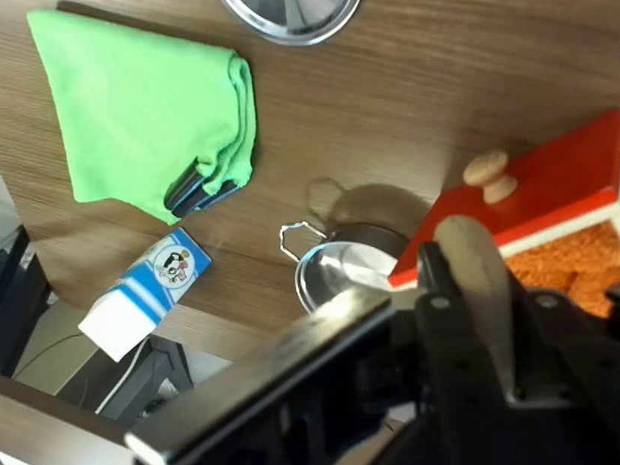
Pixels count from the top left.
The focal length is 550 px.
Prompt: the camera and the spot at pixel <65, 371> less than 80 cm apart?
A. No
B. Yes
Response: A

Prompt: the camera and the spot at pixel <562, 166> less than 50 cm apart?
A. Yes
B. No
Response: A

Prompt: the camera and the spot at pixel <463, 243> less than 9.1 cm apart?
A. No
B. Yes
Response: A

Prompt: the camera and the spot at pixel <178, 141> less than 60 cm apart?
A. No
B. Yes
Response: B

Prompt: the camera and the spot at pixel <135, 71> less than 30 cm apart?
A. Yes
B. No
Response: B

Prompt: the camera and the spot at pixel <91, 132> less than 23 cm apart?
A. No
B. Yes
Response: A

